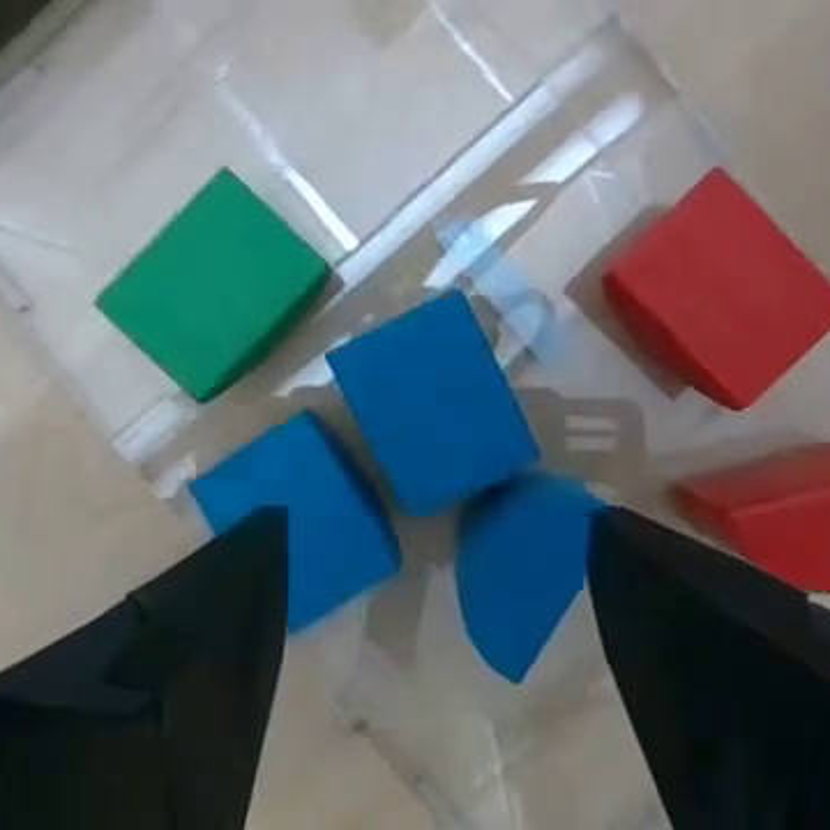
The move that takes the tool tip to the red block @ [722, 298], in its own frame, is 6.0 cm right, 2.8 cm up and 5.0 cm forward.
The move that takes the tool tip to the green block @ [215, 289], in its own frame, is 4.2 cm left, 2.9 cm up and 5.7 cm forward.
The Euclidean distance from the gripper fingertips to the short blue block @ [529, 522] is 3.8 cm.
